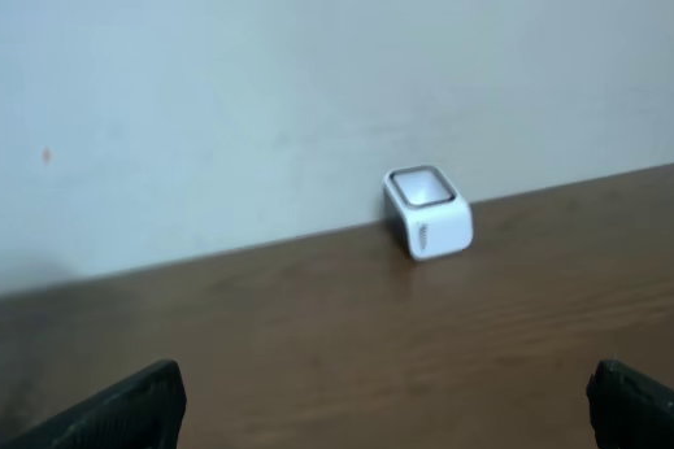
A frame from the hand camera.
Distance the end effector must still advance to draw level with the scanner at x=427, y=210? (Unit: millimetres) Just the number.
Answer: 407
Relative to the hand, does the scanner at x=427, y=210 fall on the left or right?
Answer: right
